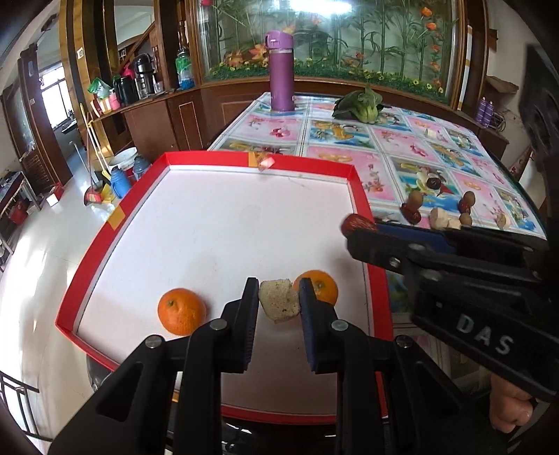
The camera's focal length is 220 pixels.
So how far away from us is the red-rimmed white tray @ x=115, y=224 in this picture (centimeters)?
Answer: about 18.5 cm
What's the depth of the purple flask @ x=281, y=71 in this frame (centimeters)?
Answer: about 42.4 cm
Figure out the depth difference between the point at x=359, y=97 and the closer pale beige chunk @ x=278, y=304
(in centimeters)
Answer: about 27.7 cm
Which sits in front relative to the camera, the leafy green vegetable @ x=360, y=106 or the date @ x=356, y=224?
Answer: the date
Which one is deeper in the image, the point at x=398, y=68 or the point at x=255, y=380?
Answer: the point at x=398, y=68
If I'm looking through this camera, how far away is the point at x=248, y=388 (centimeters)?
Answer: about 11.3 cm
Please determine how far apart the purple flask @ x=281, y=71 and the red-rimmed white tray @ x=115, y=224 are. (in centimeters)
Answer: about 48.8 cm
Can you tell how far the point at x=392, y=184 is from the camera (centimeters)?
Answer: about 27.4 cm
